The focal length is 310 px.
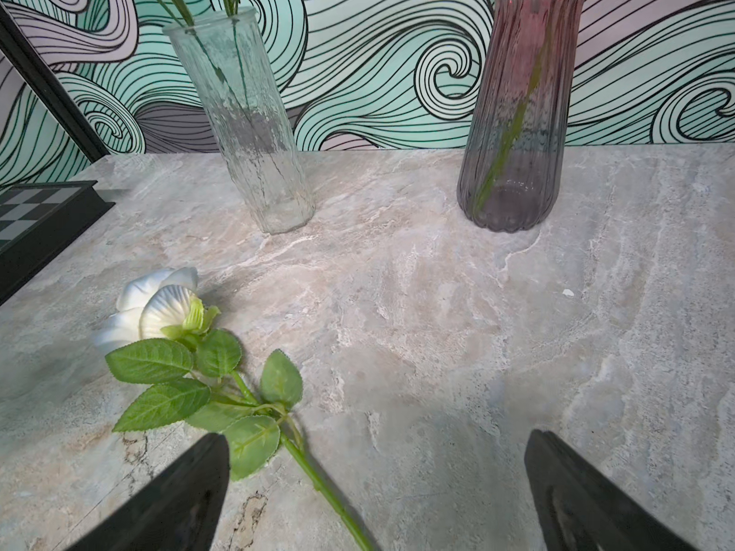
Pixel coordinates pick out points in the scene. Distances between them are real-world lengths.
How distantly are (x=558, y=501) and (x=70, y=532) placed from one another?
11.31 inches

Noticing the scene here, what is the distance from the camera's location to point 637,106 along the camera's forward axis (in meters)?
0.406

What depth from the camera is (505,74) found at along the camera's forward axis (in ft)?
0.811

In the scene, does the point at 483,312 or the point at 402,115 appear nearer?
the point at 483,312

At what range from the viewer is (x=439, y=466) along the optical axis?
0.200 meters

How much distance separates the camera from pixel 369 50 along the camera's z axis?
441mm

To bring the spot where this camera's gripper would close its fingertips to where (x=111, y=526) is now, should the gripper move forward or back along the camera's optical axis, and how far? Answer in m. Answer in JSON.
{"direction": "back", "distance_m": 0.031}

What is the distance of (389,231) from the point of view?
0.349 meters

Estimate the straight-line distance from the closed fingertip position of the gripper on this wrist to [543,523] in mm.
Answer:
54

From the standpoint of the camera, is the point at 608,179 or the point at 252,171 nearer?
the point at 252,171

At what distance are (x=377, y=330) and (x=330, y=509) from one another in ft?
0.401

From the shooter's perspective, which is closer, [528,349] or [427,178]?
[528,349]

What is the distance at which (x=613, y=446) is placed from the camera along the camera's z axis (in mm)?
193

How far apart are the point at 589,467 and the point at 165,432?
270mm

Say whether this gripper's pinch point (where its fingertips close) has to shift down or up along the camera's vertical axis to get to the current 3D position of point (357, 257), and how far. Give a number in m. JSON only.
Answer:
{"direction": "up", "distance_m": 0.068}

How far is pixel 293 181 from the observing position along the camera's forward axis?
348 millimetres

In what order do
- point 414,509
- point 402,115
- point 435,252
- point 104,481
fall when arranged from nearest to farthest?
point 414,509
point 104,481
point 435,252
point 402,115

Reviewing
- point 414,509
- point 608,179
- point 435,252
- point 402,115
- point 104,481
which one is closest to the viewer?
point 414,509

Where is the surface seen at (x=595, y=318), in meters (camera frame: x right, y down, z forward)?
(0.187, 0.033, 0.250)

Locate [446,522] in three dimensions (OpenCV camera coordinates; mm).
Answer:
(46, 134, 181)

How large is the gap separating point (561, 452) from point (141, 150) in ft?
2.720

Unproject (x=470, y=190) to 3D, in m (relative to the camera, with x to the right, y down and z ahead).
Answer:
(0.108, -0.083, 0.320)

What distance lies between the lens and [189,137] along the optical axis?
1.976 ft

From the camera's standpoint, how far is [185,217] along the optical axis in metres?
0.415

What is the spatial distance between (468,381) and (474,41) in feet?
1.345

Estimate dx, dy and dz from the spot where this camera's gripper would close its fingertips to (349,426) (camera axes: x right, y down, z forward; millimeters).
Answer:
(-15, 51, 127)

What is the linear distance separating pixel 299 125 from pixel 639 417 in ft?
1.822
